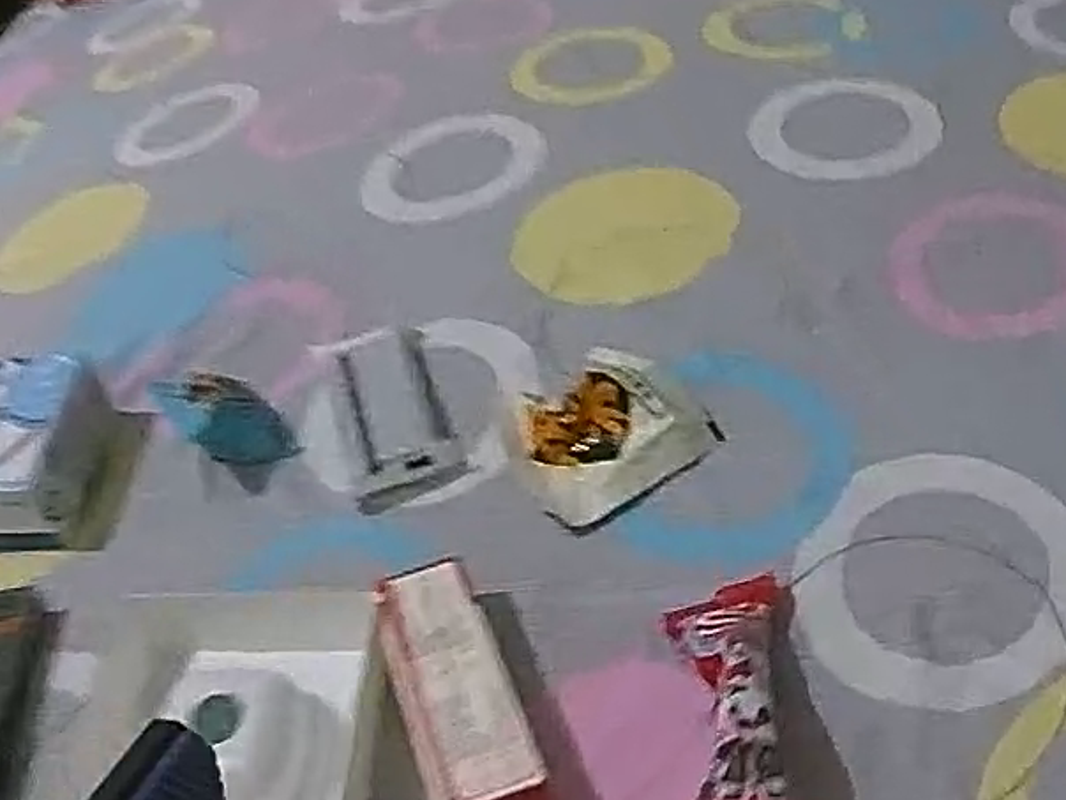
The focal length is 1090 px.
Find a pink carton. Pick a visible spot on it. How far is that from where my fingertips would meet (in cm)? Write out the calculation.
Where the fingertips would meet: pixel (676, 725), depth ≈ 12.9 cm
Pink carton: pixel (470, 716), depth ≈ 31.4 cm
Ahead = object depth - fingertip depth = 31.4 - 12.9 = 18.5 cm
Right of the fingertips ≈ -6.0 cm
Down from the fingertips ≈ 5.0 cm
Straight-line distance = √(ahead² + right² + down²) = √(18.5² + (-6.0)² + 5.0²) = 20.1 cm
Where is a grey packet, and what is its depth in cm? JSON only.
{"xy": [396, 415], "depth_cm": 43.1}
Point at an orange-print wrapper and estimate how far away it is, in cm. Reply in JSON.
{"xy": [599, 433], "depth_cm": 41.8}
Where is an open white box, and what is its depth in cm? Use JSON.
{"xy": [276, 742], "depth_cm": 31.2}
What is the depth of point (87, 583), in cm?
39.7
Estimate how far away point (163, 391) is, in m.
0.43
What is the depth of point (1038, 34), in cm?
63.3
